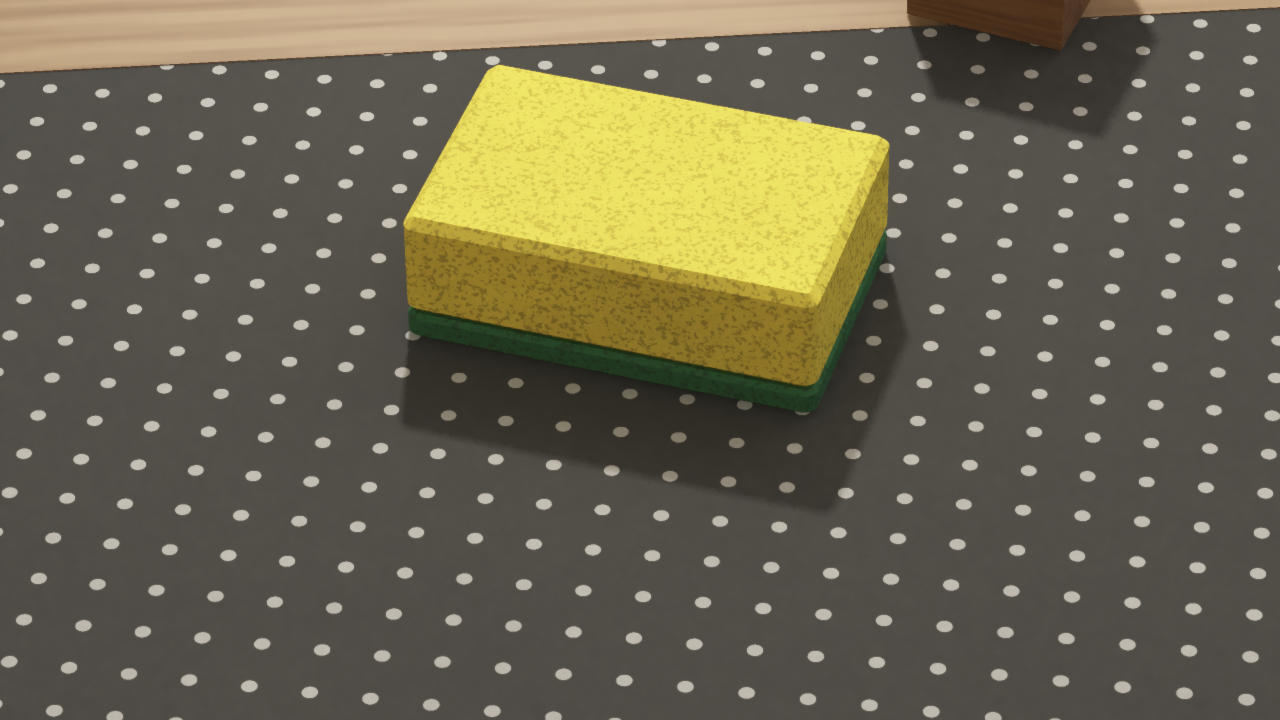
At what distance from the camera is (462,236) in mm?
998

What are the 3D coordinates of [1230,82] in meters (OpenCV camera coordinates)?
(0.125, -0.059, 1.080)

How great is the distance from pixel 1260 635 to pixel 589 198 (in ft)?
0.526

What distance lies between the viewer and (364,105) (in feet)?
3.532

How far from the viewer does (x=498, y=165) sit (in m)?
1.013

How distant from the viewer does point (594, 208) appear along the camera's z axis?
1.002 metres

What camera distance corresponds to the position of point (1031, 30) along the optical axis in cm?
108.7

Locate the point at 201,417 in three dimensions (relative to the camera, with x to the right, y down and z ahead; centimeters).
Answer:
(-8.6, 1.1, 100.1)

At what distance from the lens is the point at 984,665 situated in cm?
94.6

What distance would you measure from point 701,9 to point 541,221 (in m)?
0.117

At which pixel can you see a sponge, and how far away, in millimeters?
(648, 237), 995 millimeters

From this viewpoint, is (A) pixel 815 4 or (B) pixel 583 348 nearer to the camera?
(B) pixel 583 348

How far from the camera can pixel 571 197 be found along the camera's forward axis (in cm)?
100.5

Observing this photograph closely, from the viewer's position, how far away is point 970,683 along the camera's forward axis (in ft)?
3.093

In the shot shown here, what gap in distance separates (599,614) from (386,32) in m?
0.188

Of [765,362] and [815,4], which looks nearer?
[765,362]

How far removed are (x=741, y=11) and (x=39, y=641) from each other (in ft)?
0.776

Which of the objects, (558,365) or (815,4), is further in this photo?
(815,4)
